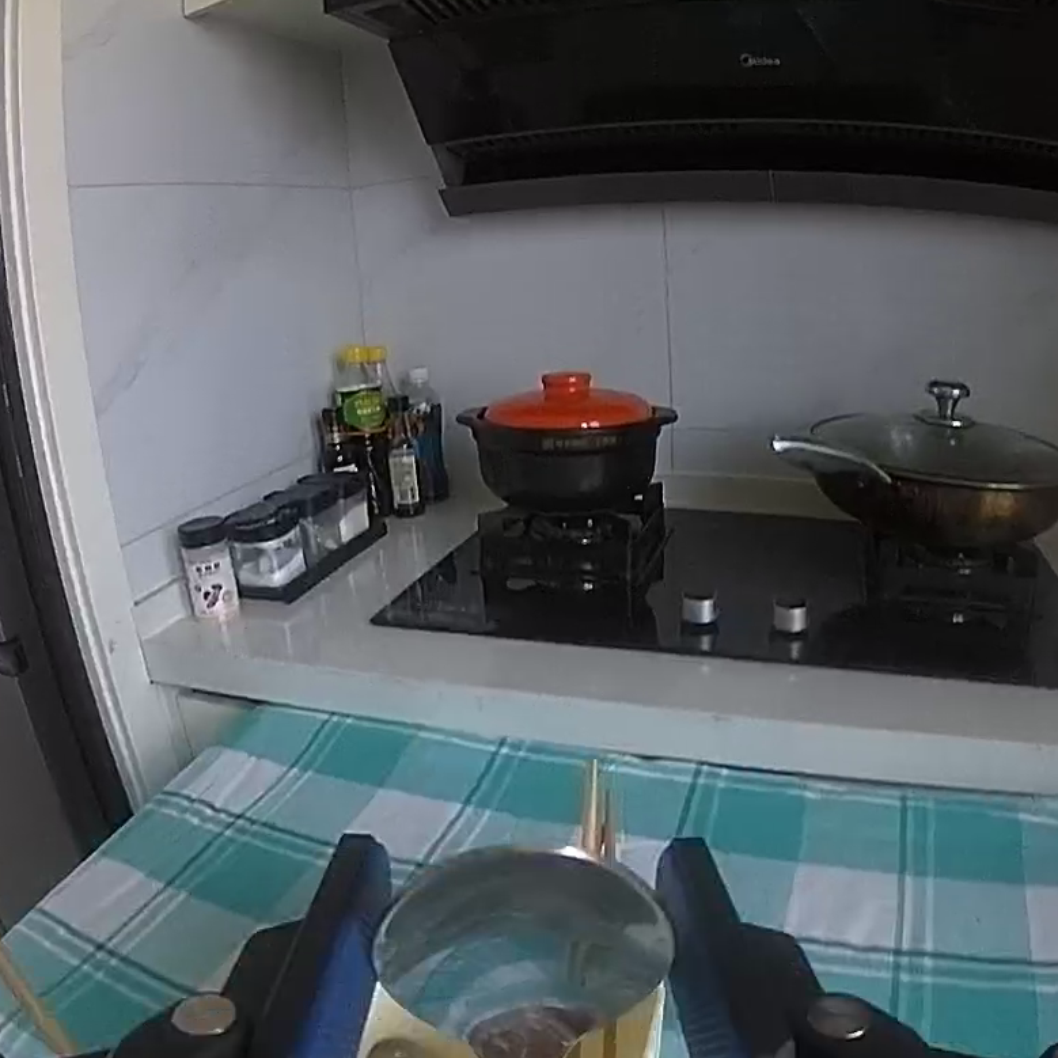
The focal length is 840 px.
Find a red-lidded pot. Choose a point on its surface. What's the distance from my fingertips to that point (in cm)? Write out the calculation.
Where the fingertips would meet: at (525, 863), depth ≈ 12.9 cm
Red-lidded pot: at (569, 455), depth ≈ 86.7 cm
Forward = object depth - fingertip depth = 86.7 - 12.9 = 73.8 cm
Right of the fingertips ≈ 5.3 cm
Down from the fingertips ≈ -22.4 cm
Total distance = √(forward² + right² + down²) = √(73.8² + 5.3² + (-22.4)²) = 77.3 cm
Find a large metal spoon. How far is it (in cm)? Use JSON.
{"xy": [522, 945], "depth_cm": 11.2}
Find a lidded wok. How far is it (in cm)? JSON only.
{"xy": [943, 482], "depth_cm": 67.8}
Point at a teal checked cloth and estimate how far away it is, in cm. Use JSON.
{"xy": [943, 918], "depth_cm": 49.3}
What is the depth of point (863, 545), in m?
0.967
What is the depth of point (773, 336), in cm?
104.9
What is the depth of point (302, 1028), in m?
0.077
